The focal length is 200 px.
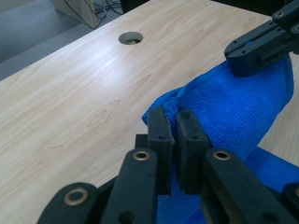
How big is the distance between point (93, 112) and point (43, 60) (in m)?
0.169

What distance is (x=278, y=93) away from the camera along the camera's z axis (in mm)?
153

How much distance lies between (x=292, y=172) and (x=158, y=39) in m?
0.308

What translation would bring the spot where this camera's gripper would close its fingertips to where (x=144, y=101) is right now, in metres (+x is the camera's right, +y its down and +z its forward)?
(-0.017, -0.022, 0.182)

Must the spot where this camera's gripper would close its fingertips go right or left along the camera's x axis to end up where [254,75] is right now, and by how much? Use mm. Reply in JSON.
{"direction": "right", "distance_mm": 72}

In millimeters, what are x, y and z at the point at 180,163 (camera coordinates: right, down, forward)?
(12, 20, 80)

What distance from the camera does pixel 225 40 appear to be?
388 millimetres

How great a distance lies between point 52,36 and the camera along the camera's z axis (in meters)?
1.518

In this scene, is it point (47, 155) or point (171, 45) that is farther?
point (171, 45)

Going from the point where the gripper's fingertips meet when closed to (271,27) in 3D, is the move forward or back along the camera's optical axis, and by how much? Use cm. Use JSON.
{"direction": "forward", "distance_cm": 3.5}

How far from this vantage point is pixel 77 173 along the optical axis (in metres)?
0.227

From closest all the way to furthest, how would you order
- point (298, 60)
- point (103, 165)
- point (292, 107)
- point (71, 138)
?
point (103, 165)
point (71, 138)
point (292, 107)
point (298, 60)

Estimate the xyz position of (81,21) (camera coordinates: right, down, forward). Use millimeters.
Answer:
(-556, -739, 1641)

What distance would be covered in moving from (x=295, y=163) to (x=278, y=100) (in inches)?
4.80

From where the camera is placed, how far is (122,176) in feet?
0.193

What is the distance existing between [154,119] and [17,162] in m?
0.224

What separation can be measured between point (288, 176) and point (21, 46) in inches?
68.16

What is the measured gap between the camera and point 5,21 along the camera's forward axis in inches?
66.48

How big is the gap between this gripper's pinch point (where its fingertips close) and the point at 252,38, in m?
0.100

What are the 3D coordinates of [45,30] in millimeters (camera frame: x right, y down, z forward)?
(-827, -648, 1581)

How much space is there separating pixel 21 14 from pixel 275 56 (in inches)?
86.82

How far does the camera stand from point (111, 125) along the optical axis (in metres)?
0.269

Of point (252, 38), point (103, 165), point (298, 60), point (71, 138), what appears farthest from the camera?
point (298, 60)

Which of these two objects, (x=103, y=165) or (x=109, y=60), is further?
(x=109, y=60)

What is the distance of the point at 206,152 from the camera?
0.072 m

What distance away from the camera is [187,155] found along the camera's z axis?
0.076 m

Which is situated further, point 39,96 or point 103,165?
point 39,96
